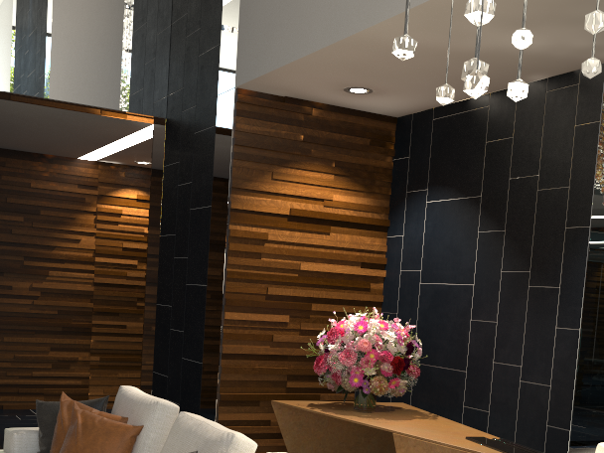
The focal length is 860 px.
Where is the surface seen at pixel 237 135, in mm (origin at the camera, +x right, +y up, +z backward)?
(-430, 593, -5932)

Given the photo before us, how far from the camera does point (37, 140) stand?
869 cm

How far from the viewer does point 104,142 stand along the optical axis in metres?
8.53

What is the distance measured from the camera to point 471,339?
549 cm

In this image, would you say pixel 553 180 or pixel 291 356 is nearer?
pixel 553 180

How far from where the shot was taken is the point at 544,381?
16.0 feet

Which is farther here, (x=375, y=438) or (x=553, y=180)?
(x=375, y=438)

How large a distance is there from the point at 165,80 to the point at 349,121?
1.70 m

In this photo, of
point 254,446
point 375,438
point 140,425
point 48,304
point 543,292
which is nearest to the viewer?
point 254,446

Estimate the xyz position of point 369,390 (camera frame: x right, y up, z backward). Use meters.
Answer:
(0.42, -1.01, -5.21)

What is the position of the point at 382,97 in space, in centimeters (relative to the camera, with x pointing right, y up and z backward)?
(54, 84, -596)

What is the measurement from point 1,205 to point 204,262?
4039 millimetres

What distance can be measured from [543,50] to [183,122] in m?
3.03

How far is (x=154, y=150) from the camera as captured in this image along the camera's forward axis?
736 centimetres

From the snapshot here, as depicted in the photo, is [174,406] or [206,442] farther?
[174,406]

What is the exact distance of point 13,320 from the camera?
9.27 metres

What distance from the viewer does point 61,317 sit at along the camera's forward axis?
9528mm

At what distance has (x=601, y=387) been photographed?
289 centimetres

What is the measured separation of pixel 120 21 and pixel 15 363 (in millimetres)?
4156

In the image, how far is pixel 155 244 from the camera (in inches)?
282

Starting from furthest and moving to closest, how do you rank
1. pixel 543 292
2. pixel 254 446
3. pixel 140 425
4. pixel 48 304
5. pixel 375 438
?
pixel 48 304
pixel 375 438
pixel 543 292
pixel 140 425
pixel 254 446

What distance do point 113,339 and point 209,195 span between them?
4164 mm

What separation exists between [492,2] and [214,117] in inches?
195
